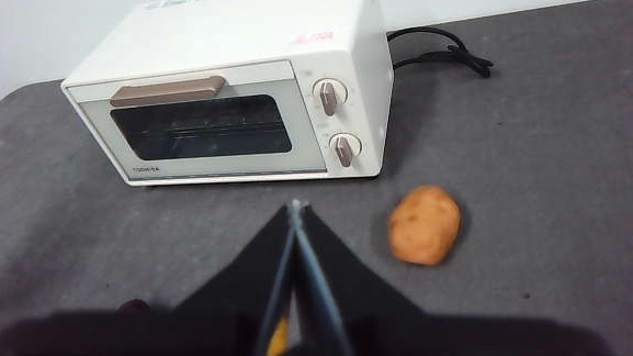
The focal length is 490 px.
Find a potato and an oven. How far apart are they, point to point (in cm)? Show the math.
Potato: pixel (426, 225), depth ≈ 47.8 cm
Oven: pixel (237, 82), depth ≈ 53.4 cm
Offset in the image plane ≈ 23.7 cm
Depth offset = 53.4 − 47.8 = 5.6 cm
Straight-line distance = √(offset in the image plane² + depth offset²) = √(23.7² + 5.6²) = 24.4 cm
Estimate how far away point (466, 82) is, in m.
0.713
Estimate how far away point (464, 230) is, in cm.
52.4
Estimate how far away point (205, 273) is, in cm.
57.0
